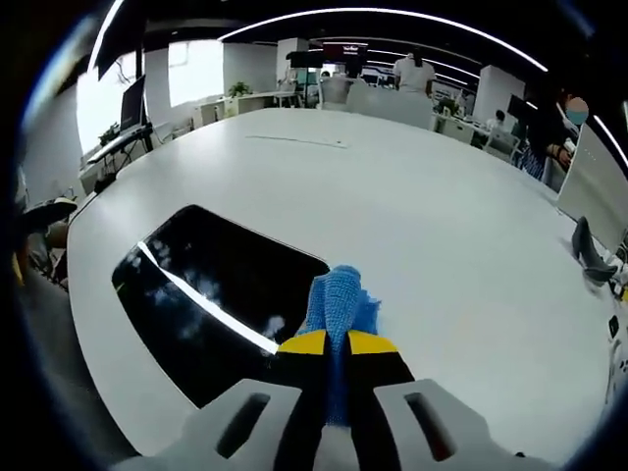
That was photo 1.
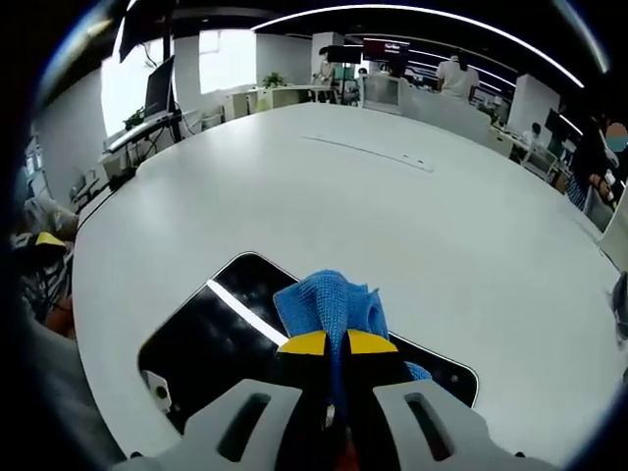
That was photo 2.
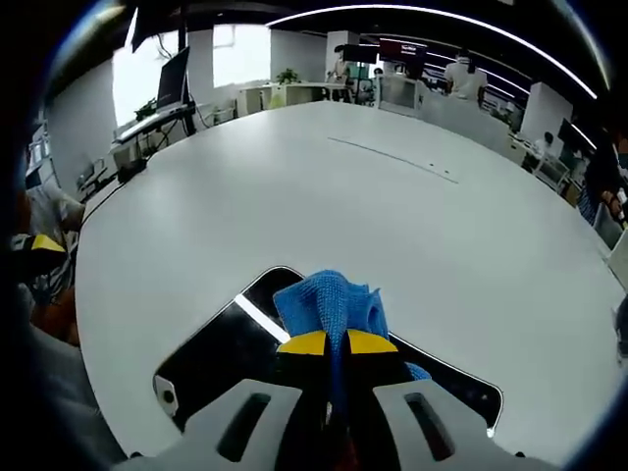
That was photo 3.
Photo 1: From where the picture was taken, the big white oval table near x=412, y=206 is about 266mm away.
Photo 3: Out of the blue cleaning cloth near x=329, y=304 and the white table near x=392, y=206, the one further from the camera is the white table.
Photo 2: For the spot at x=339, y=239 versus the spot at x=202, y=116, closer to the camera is the spot at x=339, y=239.
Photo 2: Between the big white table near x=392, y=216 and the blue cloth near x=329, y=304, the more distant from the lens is the big white table.
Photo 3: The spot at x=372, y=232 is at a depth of 206mm.
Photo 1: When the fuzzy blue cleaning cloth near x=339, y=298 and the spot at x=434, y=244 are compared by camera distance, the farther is the spot at x=434, y=244.
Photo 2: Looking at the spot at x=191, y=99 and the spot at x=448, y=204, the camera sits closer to the spot at x=448, y=204.
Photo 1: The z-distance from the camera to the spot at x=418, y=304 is 155mm.
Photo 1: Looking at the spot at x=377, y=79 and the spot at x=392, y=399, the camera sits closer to the spot at x=392, y=399.
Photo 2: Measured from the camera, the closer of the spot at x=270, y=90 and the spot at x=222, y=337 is the spot at x=222, y=337.
